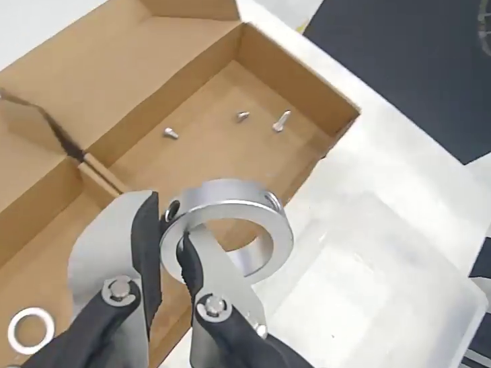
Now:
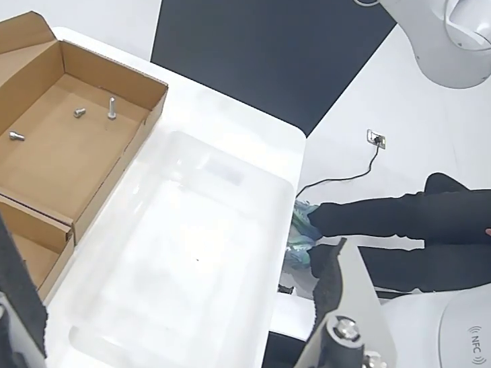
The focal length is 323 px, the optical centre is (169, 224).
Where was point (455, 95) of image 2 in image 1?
out of view
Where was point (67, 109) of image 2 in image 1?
[229, 108]
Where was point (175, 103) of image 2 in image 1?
[353, 125]
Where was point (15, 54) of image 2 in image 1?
[186, 26]
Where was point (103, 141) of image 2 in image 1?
[262, 159]
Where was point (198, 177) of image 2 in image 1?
[359, 231]
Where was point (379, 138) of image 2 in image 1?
out of view
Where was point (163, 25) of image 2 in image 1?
out of view
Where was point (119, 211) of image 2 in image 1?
hidden
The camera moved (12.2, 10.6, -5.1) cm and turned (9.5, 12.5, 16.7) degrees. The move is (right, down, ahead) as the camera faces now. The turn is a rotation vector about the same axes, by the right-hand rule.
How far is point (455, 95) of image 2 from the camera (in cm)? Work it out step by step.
Match in image 1: out of view, so can't triangulate
Depth by eye ≈ 255.7 cm
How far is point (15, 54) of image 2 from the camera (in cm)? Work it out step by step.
Match in image 1: (186, 26)
Lens distortion: too large to triangulate
Depth by eye ≈ 57.9 cm
